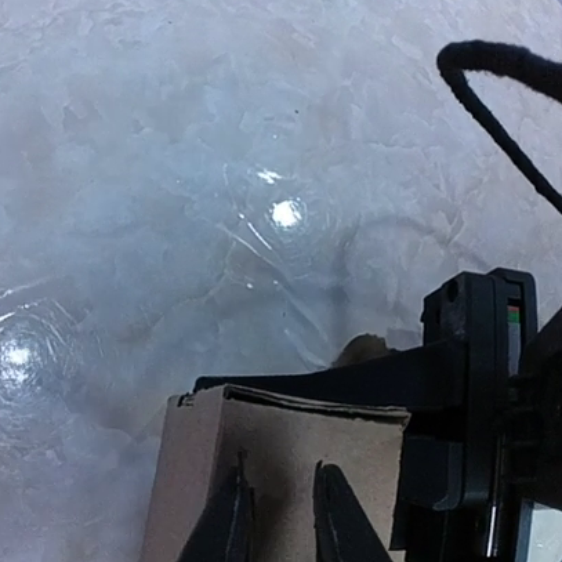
Input: Distance of the cardboard at pixel (285, 434) from the gripper fingertips?
Output: approx. 0.015 meters
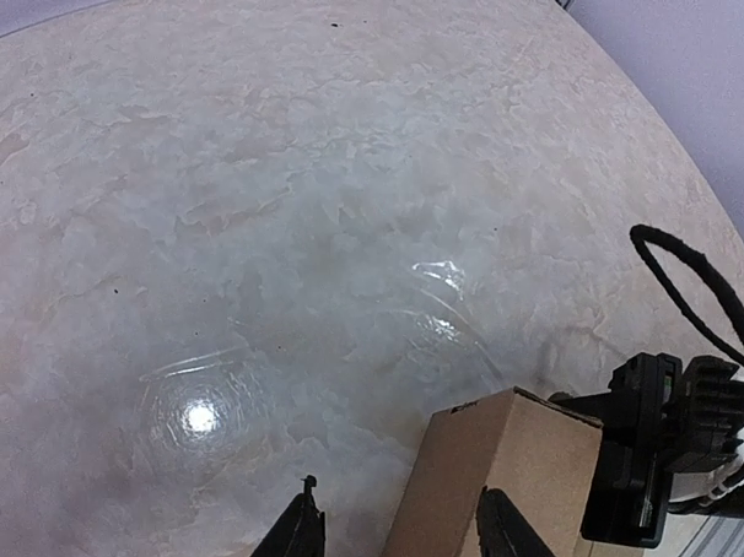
Input: Distance of the cardboard at pixel (508, 441) from the gripper fingertips?
Output: approx. 0.079 meters
